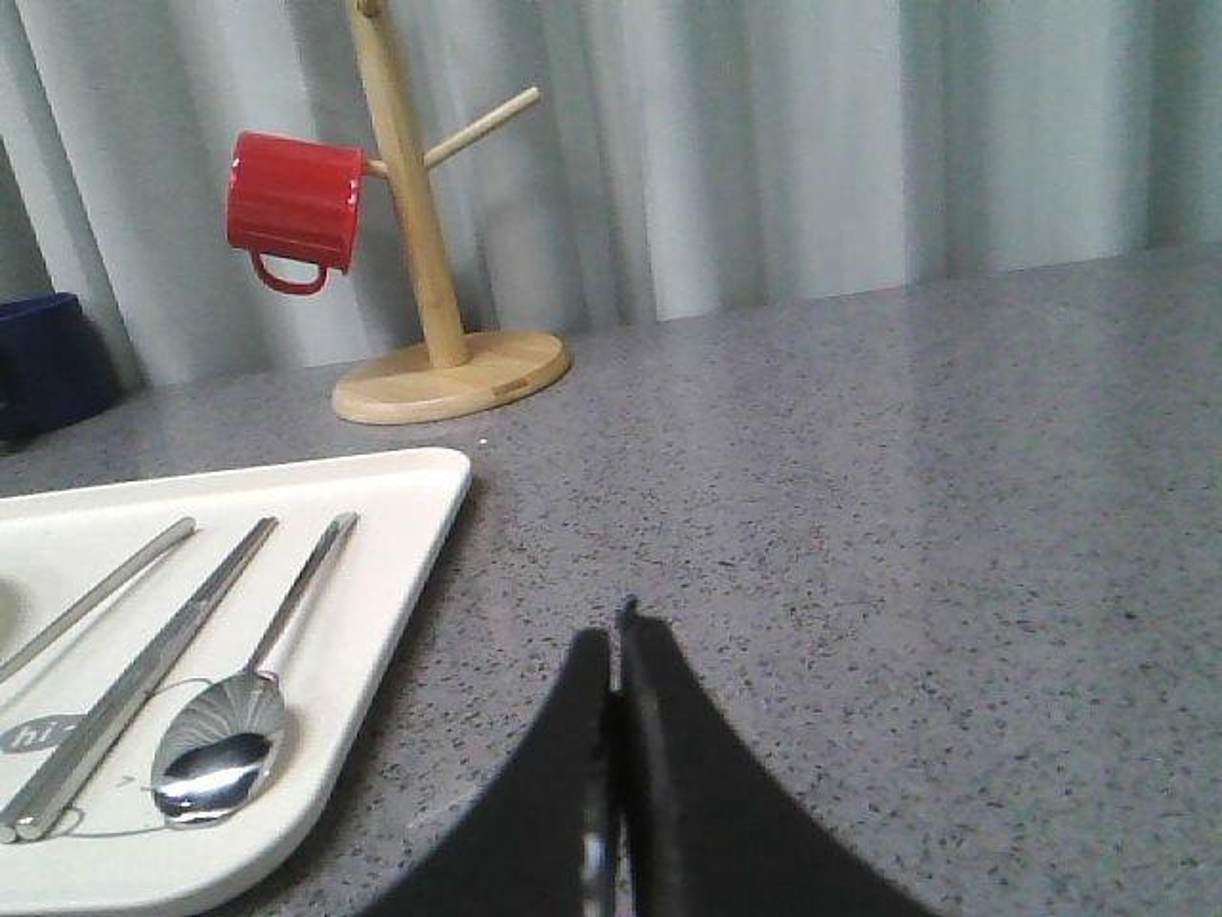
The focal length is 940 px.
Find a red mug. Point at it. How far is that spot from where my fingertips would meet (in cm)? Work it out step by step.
Where the fingertips would meet: at (628, 694), depth ≈ 11.7 cm
Red mug: at (294, 190), depth ≈ 50.4 cm
Forward = object depth - fingertip depth = 50.4 - 11.7 = 38.7 cm
Right of the fingertips ≈ -16.8 cm
Down from the fingertips ≈ -16.3 cm
Straight-line distance = √(forward² + right² + down²) = √(38.7² + (-16.8)² + (-16.3)²) = 45.2 cm
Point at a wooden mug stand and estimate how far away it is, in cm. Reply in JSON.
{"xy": [455, 373], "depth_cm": 56.9}
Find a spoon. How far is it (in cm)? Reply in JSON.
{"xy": [214, 759], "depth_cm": 26.4}
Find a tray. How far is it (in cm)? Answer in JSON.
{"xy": [107, 860], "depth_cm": 24.5}
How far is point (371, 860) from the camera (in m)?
0.233
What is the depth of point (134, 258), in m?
0.675
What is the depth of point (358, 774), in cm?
26.4
